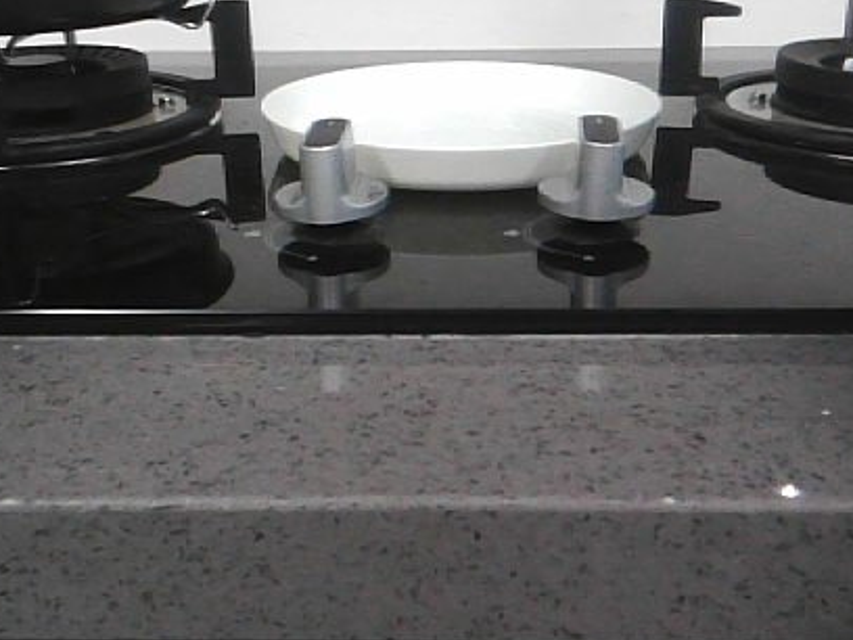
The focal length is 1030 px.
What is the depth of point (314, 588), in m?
0.242
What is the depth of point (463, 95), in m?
0.561
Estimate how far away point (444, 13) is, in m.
0.777
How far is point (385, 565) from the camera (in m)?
0.239
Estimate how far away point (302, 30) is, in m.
0.783
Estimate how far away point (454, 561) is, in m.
0.239
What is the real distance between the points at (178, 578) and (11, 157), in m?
0.278
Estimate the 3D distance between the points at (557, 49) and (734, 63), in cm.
13.6
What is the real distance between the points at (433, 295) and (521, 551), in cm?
63.5
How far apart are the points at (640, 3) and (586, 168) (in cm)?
47.5
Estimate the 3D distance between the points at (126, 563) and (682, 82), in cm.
39.9
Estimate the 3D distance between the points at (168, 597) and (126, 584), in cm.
1.0
